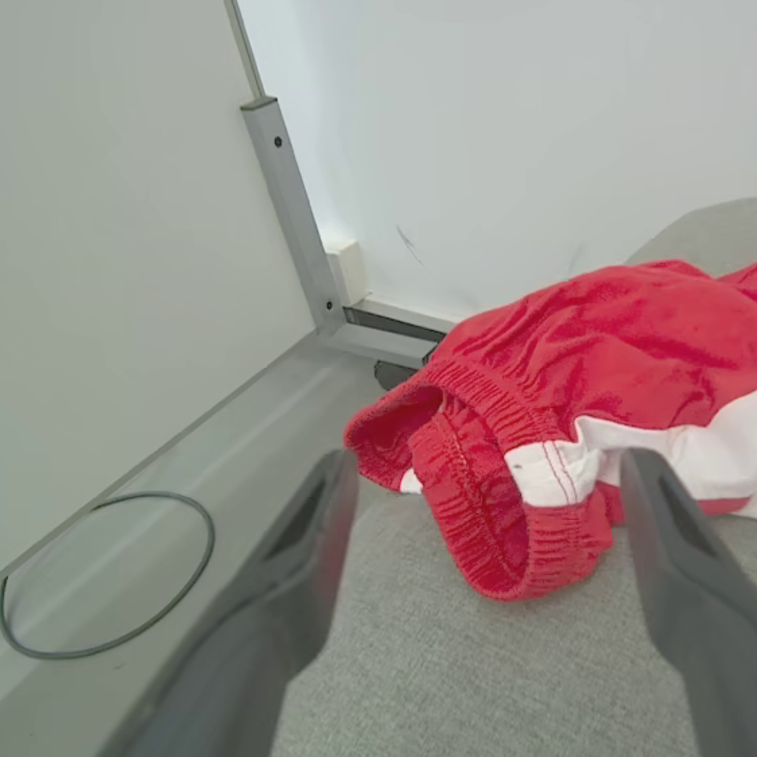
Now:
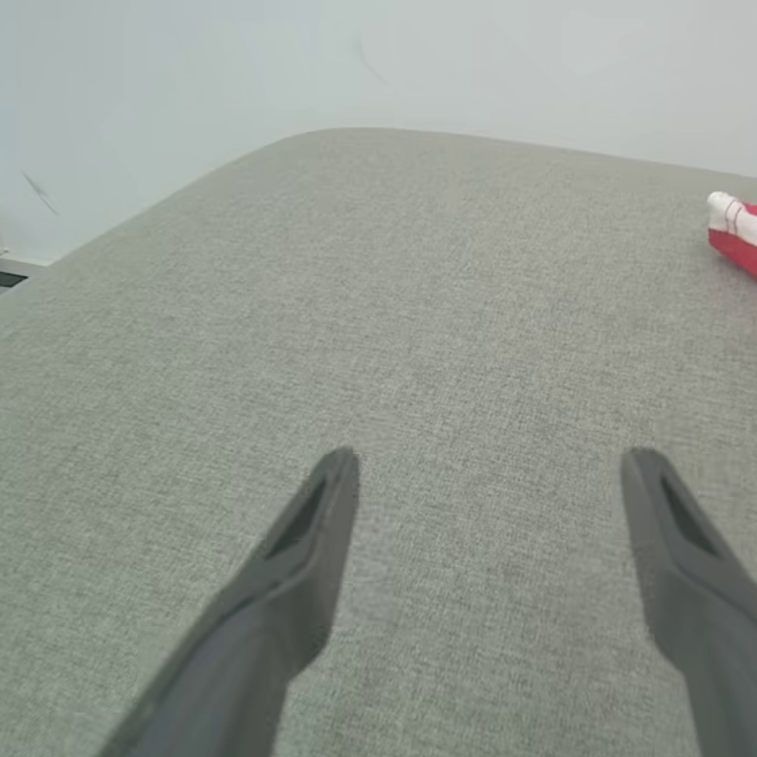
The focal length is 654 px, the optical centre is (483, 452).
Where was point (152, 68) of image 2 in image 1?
[543, 124]
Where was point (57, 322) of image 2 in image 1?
hidden
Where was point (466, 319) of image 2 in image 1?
out of view
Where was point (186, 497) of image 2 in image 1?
out of view
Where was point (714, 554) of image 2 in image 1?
on the gripper
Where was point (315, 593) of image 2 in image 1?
on the gripper
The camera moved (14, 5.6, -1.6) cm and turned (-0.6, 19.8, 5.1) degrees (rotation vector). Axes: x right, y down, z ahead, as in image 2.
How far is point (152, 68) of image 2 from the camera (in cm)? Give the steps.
In image 1: (543, 124)
Lens distortion: too large to triangulate
Depth ≈ 63.8 cm
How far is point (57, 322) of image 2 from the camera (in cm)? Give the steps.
In image 1: hidden, so can't triangulate
Depth ≈ 28.0 cm
